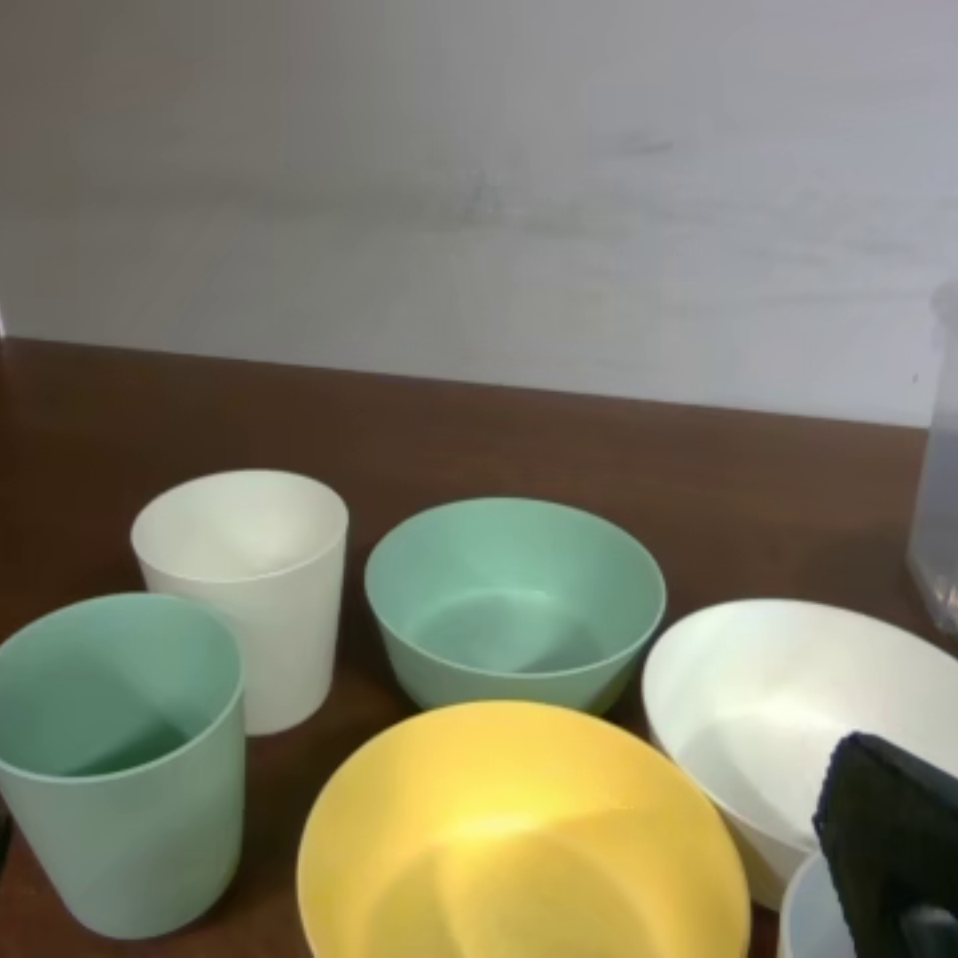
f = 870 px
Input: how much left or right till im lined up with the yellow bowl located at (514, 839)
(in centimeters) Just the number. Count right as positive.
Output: 3.2
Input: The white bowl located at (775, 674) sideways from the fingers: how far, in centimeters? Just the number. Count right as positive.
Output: 14.1
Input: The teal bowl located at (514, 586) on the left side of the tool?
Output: no
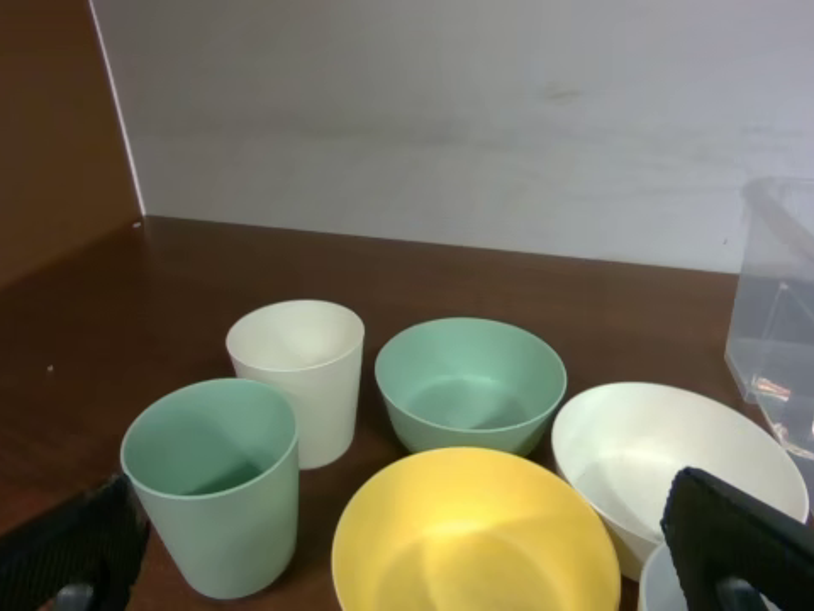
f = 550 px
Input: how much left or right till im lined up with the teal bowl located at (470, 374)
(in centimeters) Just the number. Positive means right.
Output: 4.4
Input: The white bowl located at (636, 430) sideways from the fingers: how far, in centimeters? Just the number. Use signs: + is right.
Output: 14.1
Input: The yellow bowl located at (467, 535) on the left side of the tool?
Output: no
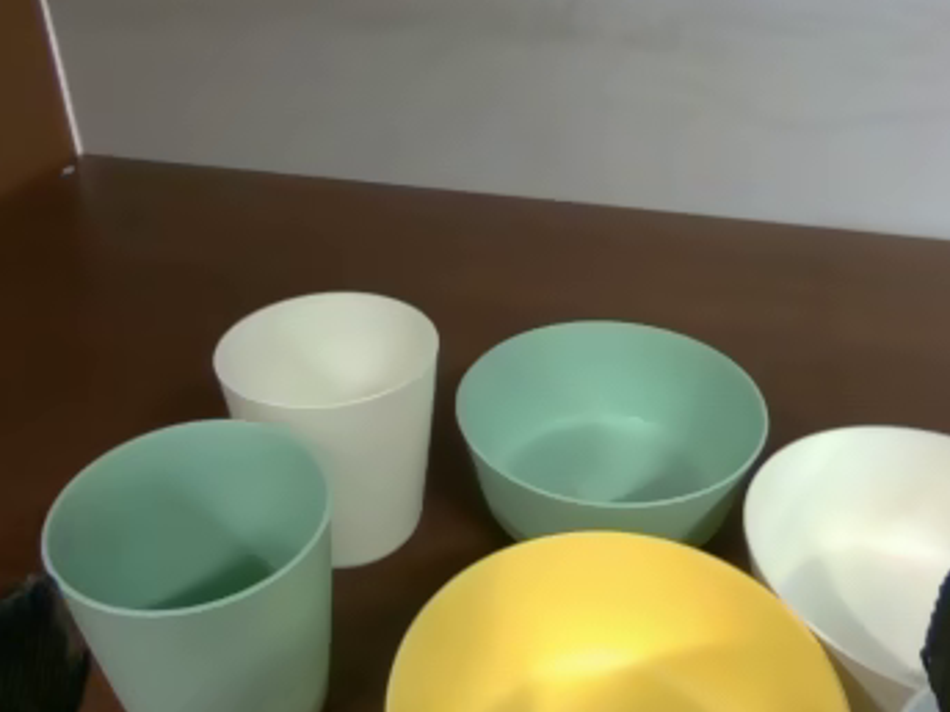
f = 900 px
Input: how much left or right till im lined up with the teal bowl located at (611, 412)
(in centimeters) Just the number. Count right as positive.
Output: 4.4
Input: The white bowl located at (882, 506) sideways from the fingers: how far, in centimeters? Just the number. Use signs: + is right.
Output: 14.1
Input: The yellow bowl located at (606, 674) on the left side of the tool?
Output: no
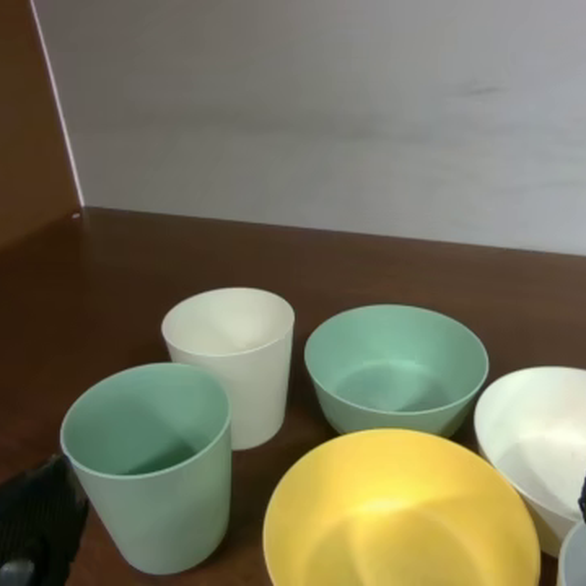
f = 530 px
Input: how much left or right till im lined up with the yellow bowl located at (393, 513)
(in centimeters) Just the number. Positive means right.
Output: 3.0
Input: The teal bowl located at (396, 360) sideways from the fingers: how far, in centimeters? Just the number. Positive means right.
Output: 4.4
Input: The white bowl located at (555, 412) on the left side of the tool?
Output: no
